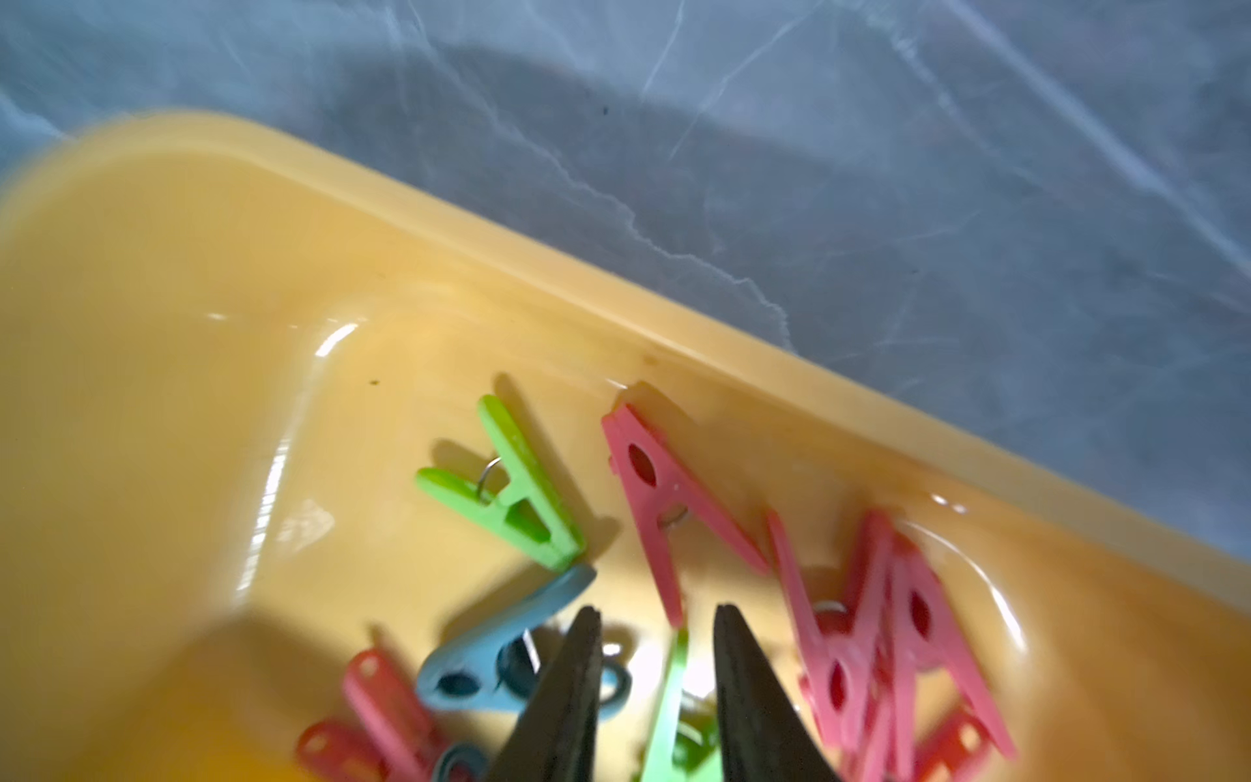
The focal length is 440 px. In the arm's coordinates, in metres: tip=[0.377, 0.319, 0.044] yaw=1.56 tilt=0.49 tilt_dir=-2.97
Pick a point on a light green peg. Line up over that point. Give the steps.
Light green peg: pixel (672, 682)
Going straight down, the gripper lands at: (653, 587)
Offset right in the image ≈ 0.005 m
Offset up in the image ≈ -0.028 m
Image right, in the arm's axes = (cos(yaw), sin(yaw)) = (cos(1.56), sin(1.56)) = (0.011, 1.000)
Image up, in the arm's axes = (-sin(yaw), cos(yaw)) = (-1.000, 0.011)
Move = offset right · image right + offset up · image up = 0.005 · (0.011, 1.000) + (-0.028) · (-1.000, 0.011) = (0.028, 0.005) m
Goal = tip + move = (0.377, 0.319) + (0.028, 0.005) = (0.405, 0.324) m
Length of the move = √(0.028² + 0.005²) = 0.028 m
Already lined up (within 0.02 m)? 0.028 ≥ 0.02, so no
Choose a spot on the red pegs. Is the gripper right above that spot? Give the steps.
Red pegs: pixel (874, 635)
Going straight down, the gripper lands at: (653, 587)
Offset right in the image ≈ 0.055 m
Offset up in the image ≈ -0.008 m
Image right, in the arm's axes = (cos(yaw), sin(yaw)) = (cos(1.56), sin(1.56)) = (0.011, 1.000)
Image up, in the arm's axes = (-sin(yaw), cos(yaw)) = (-1.000, 0.011)
Move = offset right · image right + offset up · image up = 0.055 · (0.011, 1.000) + (-0.008) · (-1.000, 0.011) = (0.009, 0.055) m
Goal = tip + move = (0.377, 0.319) + (0.009, 0.055) = (0.386, 0.374) m
Length of the move = √(0.009² + 0.055²) = 0.056 m
Lined up (within 0.02 m)? 0.056 ≥ 0.02, so no
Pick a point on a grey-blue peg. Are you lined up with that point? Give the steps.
Grey-blue peg: pixel (502, 651)
Going straight down, the gripper lands at: (653, 587)
Offset right in the image ≈ -0.042 m
Offset up in the image ≈ -0.018 m
Image right, in the arm's axes = (cos(yaw), sin(yaw)) = (cos(1.56), sin(1.56)) = (0.011, 1.000)
Image up, in the arm's axes = (-sin(yaw), cos(yaw)) = (-1.000, 0.011)
Move = offset right · image right + offset up · image up = -0.042 · (0.011, 1.000) + (-0.018) · (-1.000, 0.011) = (0.018, -0.042) m
Goal = tip + move = (0.377, 0.319) + (0.018, -0.042) = (0.395, 0.277) m
Length of the move = √(0.018² + (-0.042)²) = 0.046 m
Lined up (within 0.02 m)? 0.046 ≥ 0.02, so no
